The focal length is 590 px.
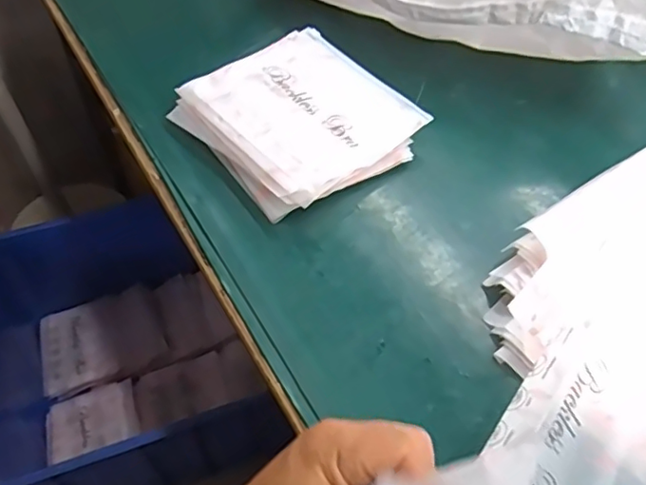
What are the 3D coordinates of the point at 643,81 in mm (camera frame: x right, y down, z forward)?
(371, -186, 681)

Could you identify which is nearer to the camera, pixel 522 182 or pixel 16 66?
pixel 522 182

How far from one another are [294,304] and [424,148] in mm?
225

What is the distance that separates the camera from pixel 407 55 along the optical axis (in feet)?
2.214

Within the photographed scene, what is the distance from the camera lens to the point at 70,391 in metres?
1.196

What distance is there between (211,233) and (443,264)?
7.87 inches

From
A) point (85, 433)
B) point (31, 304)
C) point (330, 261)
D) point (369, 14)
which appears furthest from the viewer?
point (31, 304)

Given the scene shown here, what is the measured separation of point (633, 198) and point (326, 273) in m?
0.273

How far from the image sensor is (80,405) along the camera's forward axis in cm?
115.4

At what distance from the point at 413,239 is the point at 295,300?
4.71 inches

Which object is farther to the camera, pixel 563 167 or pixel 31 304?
pixel 31 304

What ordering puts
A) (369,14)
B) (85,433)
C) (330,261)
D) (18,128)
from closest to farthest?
(330,261) → (369,14) → (85,433) → (18,128)

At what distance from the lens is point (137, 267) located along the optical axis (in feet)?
4.187

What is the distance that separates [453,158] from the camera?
58.8cm

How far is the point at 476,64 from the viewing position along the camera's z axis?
664 millimetres

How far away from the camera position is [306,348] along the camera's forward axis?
1.470ft

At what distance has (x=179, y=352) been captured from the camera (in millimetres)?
1284

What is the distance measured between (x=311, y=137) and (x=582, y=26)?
0.282 metres

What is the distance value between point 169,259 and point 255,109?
0.785m

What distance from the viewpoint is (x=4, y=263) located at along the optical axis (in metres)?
1.141

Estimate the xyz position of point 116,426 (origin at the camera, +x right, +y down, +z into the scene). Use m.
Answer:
(-0.398, 0.354, 1.132)

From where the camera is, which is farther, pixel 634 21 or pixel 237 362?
pixel 237 362

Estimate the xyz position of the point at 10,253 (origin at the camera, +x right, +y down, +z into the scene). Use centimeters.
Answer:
(-60.0, 2.1, 113.0)
